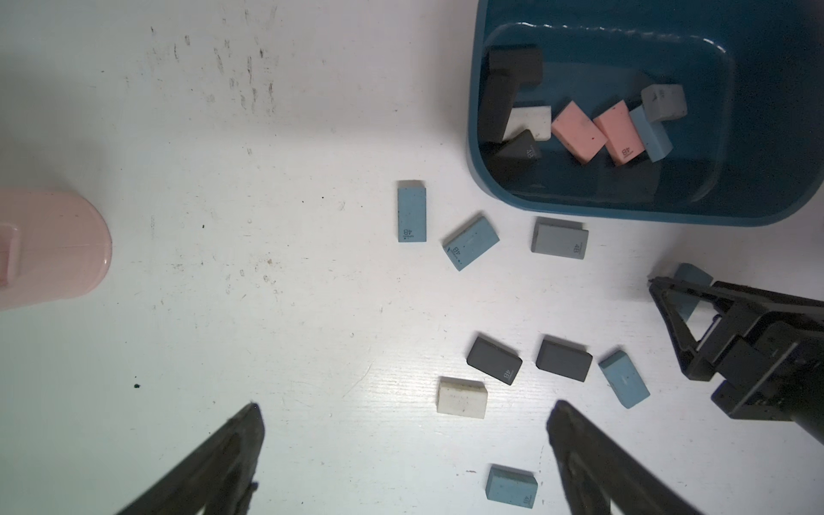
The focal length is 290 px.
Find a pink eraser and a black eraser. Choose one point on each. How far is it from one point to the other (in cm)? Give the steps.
Pink eraser: pixel (576, 131), depth: about 24.2 cm
Black eraser: pixel (496, 362), depth: about 26.3 cm
Offset across the image: about 19.8 cm
Depth offset = 26.3 - 24.2 = 2.1 cm
Total distance = sqrt(offset across the image^2 + depth offset^2) = sqrt(19.8^2 + 2.1^2) = 19.9 cm
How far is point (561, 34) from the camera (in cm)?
24.2
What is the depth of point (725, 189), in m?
0.24
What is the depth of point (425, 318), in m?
0.27
